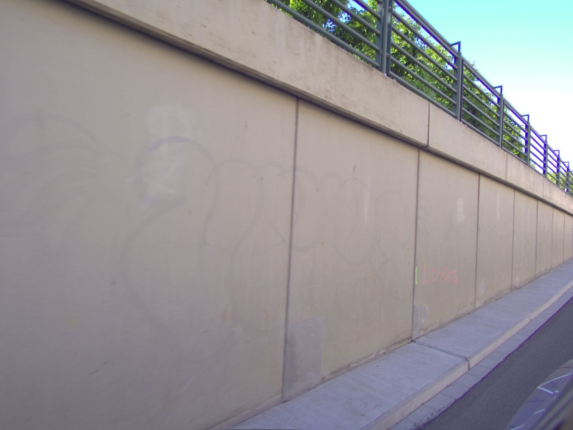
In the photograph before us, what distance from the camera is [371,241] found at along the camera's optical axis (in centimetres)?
348

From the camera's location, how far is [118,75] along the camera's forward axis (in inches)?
71.4

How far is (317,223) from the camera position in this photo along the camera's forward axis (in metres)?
2.95

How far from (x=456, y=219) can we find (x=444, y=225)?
1.14ft

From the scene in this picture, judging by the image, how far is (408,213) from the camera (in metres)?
3.96

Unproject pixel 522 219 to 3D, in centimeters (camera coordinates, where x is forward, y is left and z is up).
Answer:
(729, -461, -9)

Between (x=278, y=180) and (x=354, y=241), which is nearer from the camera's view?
(x=278, y=180)

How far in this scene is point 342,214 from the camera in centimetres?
317

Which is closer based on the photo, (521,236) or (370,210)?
(370,210)

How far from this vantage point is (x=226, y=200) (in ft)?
7.64

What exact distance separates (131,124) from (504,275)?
669 cm

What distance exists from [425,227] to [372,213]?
114 cm

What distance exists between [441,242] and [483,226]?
154 cm

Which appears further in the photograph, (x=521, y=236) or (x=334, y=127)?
(x=521, y=236)

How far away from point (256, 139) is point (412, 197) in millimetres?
2266

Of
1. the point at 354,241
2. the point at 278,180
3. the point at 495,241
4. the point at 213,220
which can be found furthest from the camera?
the point at 495,241

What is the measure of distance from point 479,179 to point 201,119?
476 cm

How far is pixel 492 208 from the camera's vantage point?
5.94 metres

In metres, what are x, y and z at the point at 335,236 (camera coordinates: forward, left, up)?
(3.11, -0.42, -0.18)

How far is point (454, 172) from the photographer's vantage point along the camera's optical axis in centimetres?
486

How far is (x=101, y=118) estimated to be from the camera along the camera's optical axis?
5.80 feet

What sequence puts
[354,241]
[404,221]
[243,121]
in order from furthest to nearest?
1. [404,221]
2. [354,241]
3. [243,121]

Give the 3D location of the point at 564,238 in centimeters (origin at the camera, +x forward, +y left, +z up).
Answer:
(1079, -796, -64)
